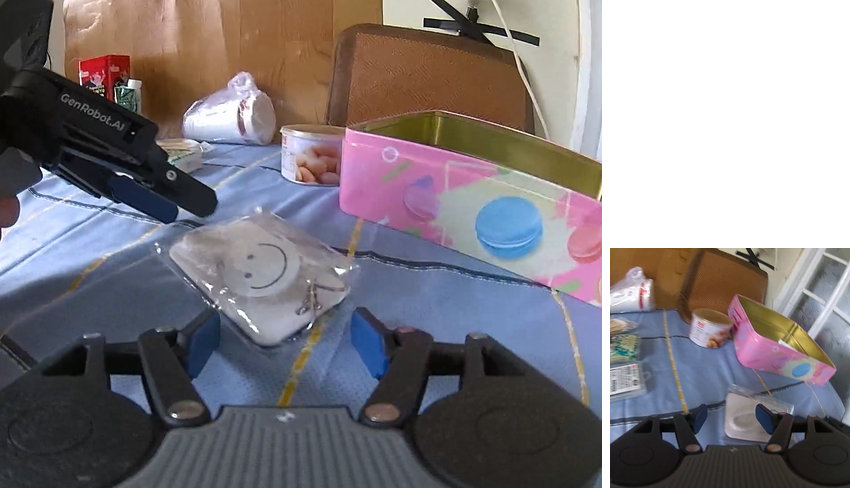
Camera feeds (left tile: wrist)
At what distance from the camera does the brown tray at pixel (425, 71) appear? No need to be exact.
Roughly 18 inches.

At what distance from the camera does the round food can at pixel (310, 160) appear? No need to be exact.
Roughly 13 inches.

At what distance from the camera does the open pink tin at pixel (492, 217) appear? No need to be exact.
Roughly 8 inches.

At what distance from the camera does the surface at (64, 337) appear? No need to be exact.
Roughly 5 inches.

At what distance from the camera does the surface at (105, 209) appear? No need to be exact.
Roughly 11 inches.

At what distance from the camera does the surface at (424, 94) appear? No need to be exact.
Roughly 19 inches.

